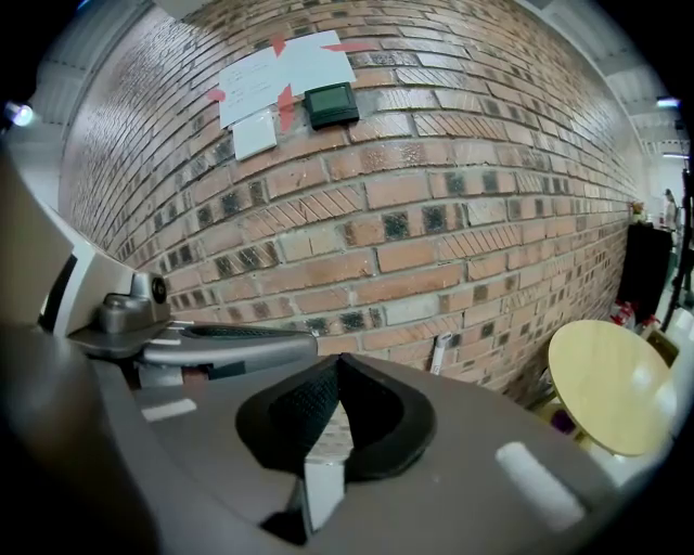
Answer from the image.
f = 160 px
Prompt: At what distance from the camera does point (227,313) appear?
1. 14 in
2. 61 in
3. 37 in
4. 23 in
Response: 1

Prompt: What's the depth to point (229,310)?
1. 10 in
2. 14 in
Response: 2

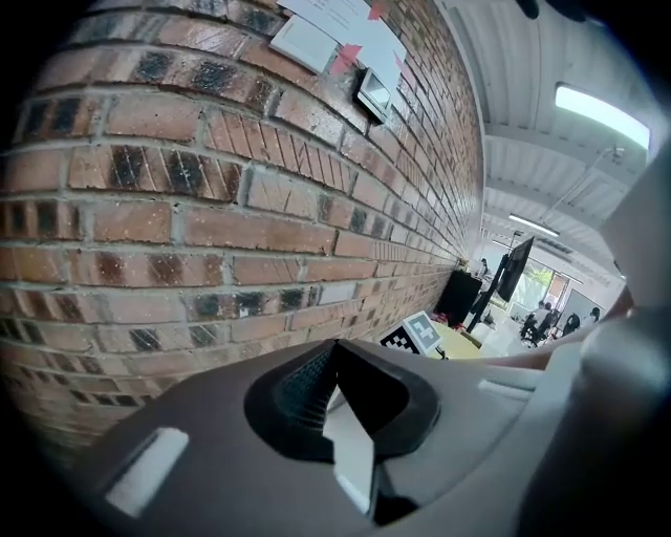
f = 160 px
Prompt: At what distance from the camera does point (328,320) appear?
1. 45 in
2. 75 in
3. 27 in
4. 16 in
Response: 4

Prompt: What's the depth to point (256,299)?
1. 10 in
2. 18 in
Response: 1

